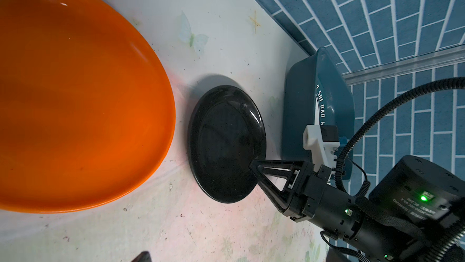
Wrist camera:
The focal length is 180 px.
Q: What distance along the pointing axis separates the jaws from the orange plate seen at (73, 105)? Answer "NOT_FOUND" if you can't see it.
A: The remaining forward travel before the fingers are even with the orange plate seen at (73, 105) is 8 cm.
